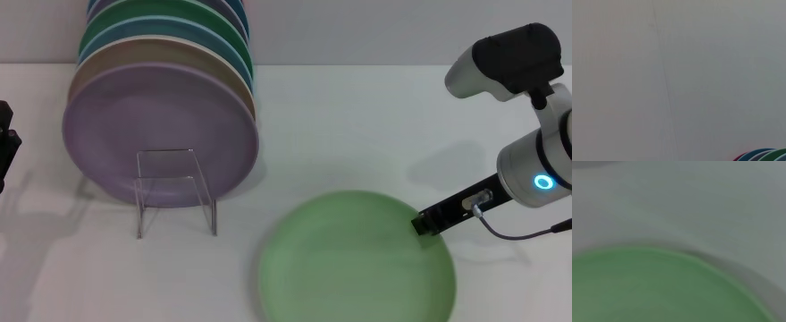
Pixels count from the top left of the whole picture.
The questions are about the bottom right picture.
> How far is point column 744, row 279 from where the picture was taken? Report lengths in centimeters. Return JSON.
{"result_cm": 26.0}
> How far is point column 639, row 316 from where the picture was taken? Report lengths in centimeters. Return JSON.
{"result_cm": 26.5}
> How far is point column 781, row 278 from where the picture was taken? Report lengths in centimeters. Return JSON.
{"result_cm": 25.5}
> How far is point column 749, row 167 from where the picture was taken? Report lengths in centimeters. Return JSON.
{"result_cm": 27.3}
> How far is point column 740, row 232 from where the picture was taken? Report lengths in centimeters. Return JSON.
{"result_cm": 26.5}
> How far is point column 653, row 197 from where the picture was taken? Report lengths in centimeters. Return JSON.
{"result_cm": 28.1}
